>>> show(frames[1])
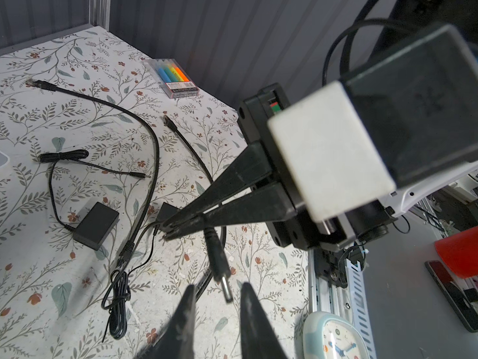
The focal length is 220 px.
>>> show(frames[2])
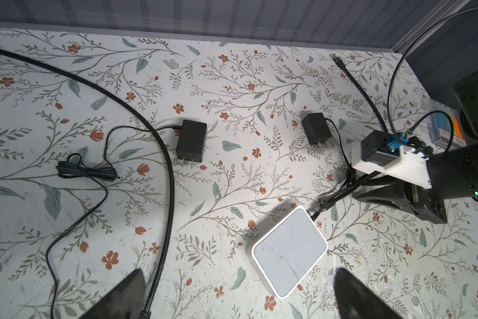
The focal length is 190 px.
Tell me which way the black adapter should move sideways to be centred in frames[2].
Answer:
left
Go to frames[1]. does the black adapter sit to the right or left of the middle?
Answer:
left
